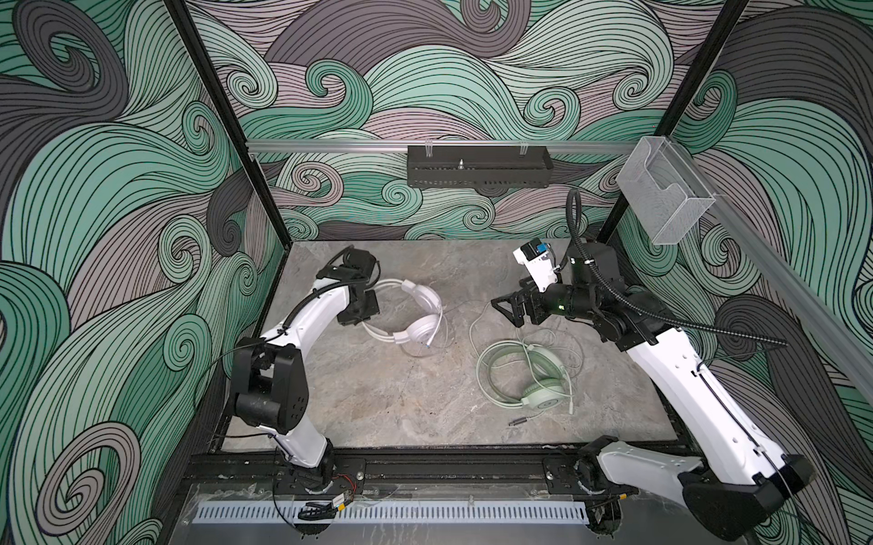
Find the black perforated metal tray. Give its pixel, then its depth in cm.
(458, 166), 93.0 cm
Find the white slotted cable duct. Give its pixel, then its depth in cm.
(271, 512), 70.7 cm
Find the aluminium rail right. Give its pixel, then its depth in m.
(789, 268), 0.623 m
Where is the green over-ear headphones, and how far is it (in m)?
(545, 392), 0.778 m
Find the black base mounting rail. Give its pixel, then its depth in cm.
(261, 471), 75.3 cm
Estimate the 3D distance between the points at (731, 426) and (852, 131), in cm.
54.9
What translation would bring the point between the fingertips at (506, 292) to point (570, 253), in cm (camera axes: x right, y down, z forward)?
6.1, -7.3, -17.1
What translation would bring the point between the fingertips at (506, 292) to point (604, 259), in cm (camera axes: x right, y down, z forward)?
9.6, -6.3, -20.5
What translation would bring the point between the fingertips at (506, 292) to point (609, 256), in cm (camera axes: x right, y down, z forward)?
10.4, -6.8, -20.3
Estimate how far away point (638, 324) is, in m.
0.448
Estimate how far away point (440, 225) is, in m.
1.231
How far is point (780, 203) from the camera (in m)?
0.650
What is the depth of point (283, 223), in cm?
122.0
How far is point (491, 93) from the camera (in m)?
0.887
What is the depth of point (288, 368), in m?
0.450
